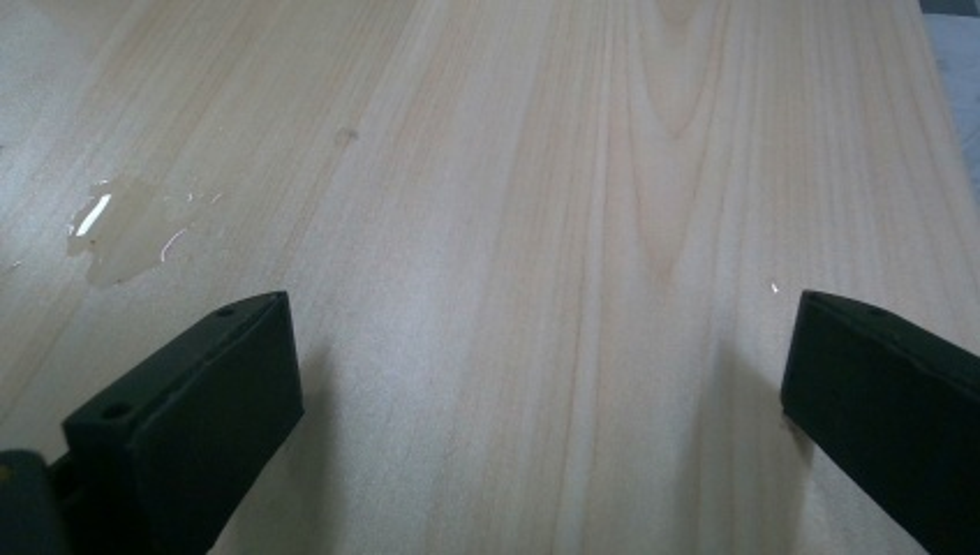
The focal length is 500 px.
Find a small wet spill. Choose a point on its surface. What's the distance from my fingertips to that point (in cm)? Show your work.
Where the fingertips would meet: pixel (533, 311), depth ~ 11.4 cm
Small wet spill: pixel (130, 223), depth ~ 11.4 cm
Forward = object depth - fingertip depth = 11.4 - 11.4 = 0.0 cm
Right of the fingertips ~ -9.2 cm
Down from the fingertips ~ -2.0 cm
Total distance = sqrt(forward**2 + right**2 + down**2) = sqrt(0.0**2 + (-9.2)**2 + (-2.0)**2) = 9.4 cm
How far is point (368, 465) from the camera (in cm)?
9.1
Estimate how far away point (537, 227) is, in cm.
11.5
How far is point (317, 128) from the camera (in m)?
0.128
